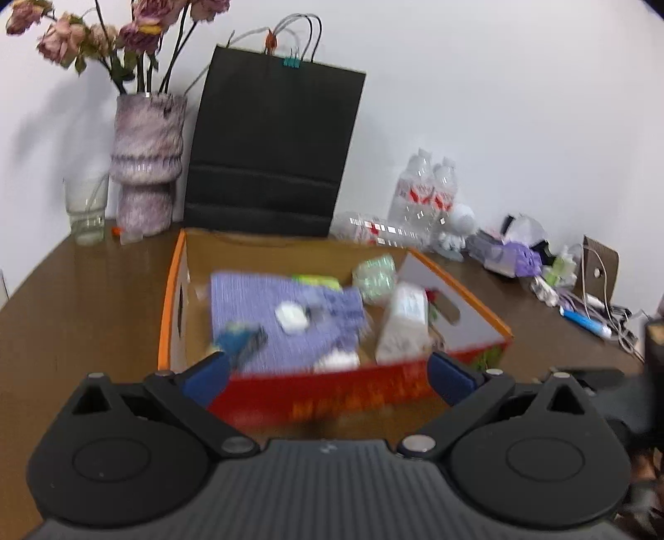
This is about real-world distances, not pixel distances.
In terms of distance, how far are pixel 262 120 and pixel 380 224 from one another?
308mm

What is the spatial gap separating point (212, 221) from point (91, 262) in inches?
8.37

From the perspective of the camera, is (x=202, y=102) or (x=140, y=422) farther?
(x=202, y=102)

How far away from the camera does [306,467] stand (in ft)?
0.173

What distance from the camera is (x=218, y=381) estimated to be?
119mm

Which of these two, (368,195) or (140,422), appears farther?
(368,195)

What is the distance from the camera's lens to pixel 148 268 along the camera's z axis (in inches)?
15.24

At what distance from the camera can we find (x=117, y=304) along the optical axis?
303mm

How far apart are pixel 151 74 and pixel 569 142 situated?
3.713ft

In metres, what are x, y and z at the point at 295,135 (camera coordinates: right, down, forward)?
(-0.056, -0.230, 0.462)

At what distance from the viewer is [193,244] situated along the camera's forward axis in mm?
349

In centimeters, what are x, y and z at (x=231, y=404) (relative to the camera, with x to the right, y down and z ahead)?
(-6.7, 8.5, 19.1)

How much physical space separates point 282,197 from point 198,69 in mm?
307

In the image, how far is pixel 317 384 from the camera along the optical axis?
206mm

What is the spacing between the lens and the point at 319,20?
452 millimetres

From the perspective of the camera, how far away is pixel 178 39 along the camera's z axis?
0.996 ft

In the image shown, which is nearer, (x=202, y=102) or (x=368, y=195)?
(x=202, y=102)

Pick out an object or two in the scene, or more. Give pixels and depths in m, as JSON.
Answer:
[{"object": "lavender knitted cloth", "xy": [250, 305], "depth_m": 0.263}, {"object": "white packet", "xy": [405, 328], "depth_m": 0.296}, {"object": "black paper bag", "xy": [274, 146], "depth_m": 0.460}]
